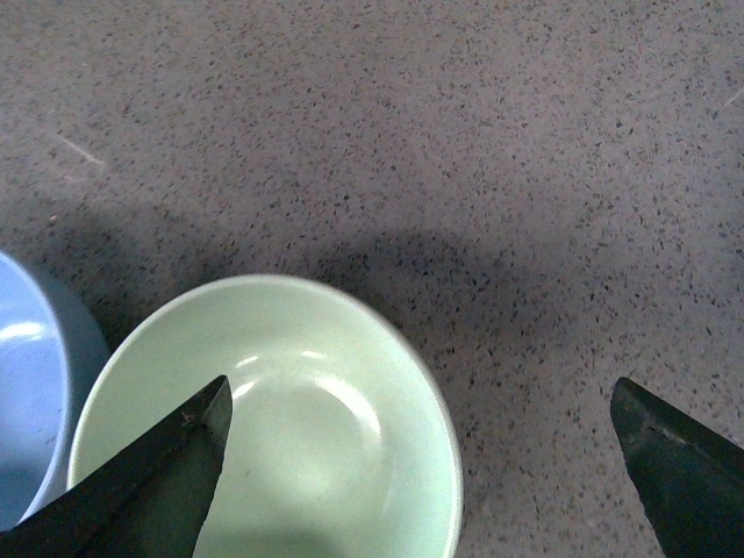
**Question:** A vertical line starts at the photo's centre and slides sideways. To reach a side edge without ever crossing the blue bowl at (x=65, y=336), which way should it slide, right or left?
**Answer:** Right

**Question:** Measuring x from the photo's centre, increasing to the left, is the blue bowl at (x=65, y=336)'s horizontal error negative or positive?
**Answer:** Positive

